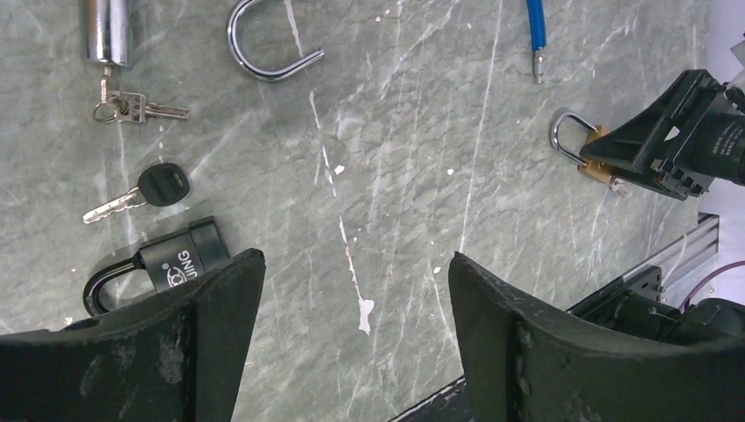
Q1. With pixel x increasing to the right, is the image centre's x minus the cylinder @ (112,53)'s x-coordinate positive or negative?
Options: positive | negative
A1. positive

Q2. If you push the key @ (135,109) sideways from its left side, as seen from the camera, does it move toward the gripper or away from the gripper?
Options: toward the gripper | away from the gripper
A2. toward the gripper

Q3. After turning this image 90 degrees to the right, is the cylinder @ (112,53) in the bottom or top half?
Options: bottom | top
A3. top

